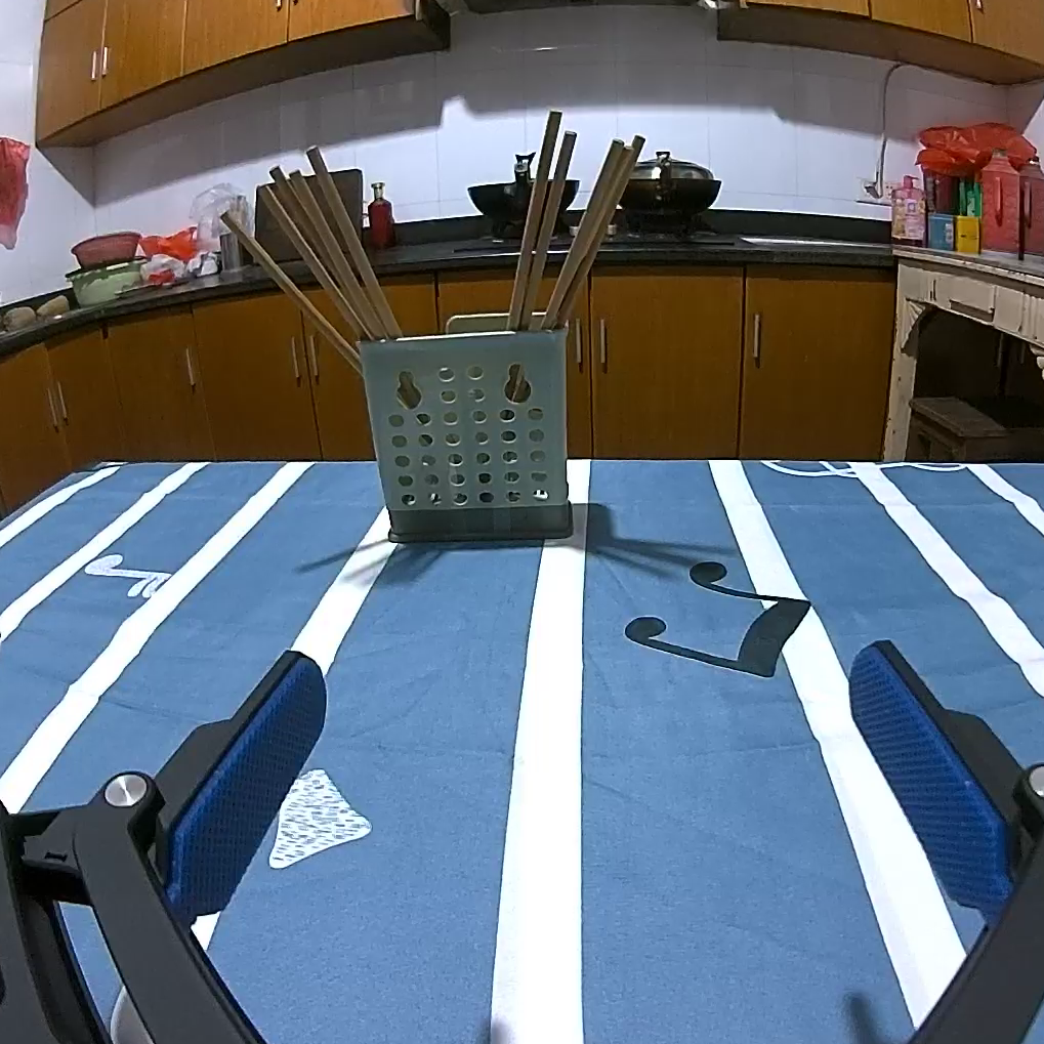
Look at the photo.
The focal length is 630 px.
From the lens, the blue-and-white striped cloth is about 19.7 centimeters away.
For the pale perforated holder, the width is 12.9 centimeters.
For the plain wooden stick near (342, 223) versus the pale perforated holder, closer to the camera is the plain wooden stick.
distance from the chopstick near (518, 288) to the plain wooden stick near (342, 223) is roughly 11.3 centimeters
